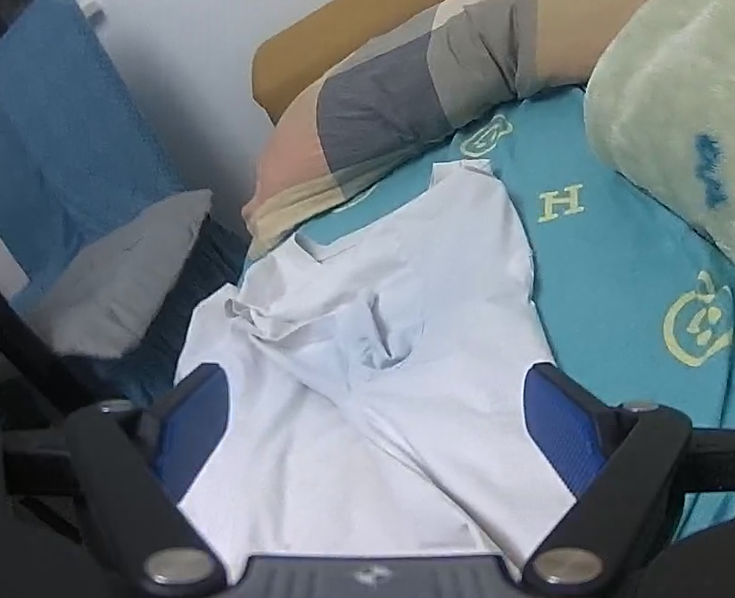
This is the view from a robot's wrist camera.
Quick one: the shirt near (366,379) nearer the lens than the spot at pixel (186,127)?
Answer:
Yes
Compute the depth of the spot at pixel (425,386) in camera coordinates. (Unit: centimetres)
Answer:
45.5cm
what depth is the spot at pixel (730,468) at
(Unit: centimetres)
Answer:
8.3cm
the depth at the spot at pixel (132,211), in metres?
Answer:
1.274m
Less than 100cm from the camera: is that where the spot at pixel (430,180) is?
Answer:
Yes
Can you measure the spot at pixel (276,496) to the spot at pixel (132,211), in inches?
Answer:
37.7in
